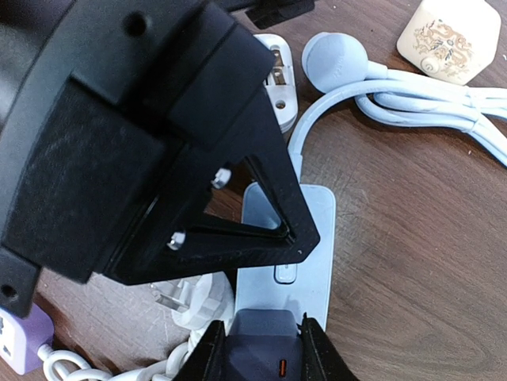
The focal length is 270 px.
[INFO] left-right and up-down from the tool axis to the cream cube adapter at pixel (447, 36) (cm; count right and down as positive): [11.4, -12.5]
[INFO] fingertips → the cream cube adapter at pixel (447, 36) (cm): 18.7
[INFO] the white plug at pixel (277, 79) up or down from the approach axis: up
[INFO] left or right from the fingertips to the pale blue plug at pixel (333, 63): right
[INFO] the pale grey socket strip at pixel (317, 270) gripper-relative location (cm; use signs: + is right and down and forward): [2.5, -0.7, 2.9]
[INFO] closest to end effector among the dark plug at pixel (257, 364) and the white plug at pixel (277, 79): dark plug
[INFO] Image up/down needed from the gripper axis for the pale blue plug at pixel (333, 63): up
